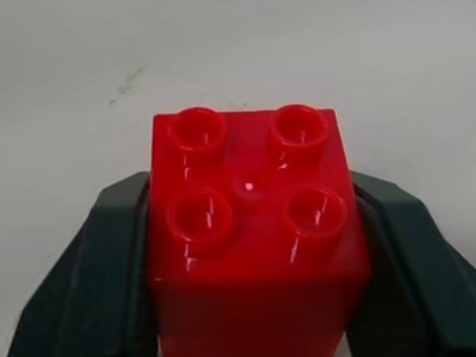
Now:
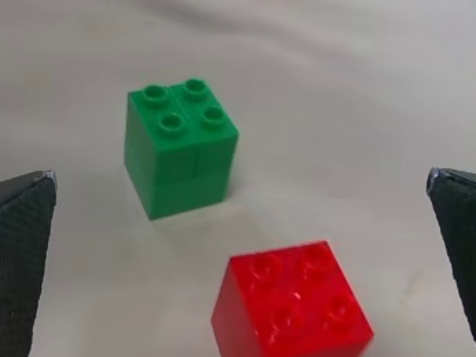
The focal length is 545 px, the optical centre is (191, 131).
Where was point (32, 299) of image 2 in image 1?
on the gripper
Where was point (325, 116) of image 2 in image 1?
out of view
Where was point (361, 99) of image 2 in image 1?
out of view
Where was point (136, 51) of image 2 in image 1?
out of view
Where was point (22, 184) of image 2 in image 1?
on the gripper
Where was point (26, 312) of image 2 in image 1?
on the gripper
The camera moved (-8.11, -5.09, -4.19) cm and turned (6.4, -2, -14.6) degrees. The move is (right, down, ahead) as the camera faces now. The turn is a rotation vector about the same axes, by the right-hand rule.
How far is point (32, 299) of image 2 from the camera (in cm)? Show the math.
Match in image 1: it moves with the camera, so can't triangulate
Depth ≈ 8.7 cm
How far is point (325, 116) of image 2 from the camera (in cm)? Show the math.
Match in image 1: out of view, so can't triangulate
Depth ≈ 24.3 cm
